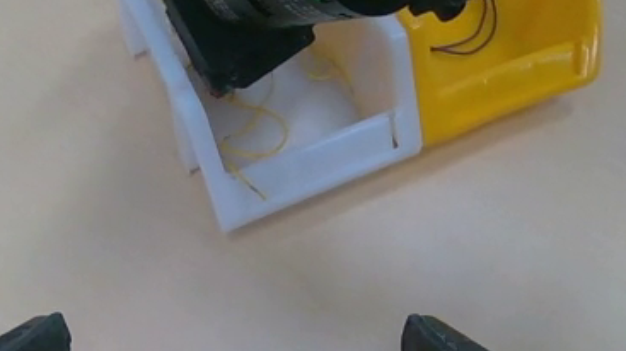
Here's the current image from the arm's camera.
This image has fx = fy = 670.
Relative to the gripper, how far over to the left or right is the yellow bin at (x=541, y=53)?
(A) left: 16.3 cm
(B) right: 16.3 cm
(B)
how much further forward from the jaw tips to the yellow bin
(A) 42.6 cm
(B) 136.8 cm
(C) 23.8 cm
(D) 76.3 cm
(C)
